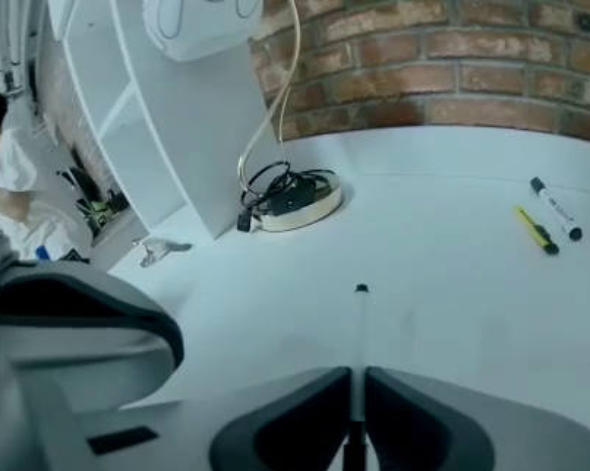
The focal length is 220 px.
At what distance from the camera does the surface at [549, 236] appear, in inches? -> About 5.0 in
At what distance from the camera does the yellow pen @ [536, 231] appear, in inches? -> About 5.6 in
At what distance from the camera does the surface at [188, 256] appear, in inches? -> About 14.0 in
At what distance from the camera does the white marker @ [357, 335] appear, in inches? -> About 5.9 in
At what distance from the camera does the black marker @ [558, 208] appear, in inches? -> About 5.7 in
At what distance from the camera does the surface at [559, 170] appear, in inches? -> About 7.0 in
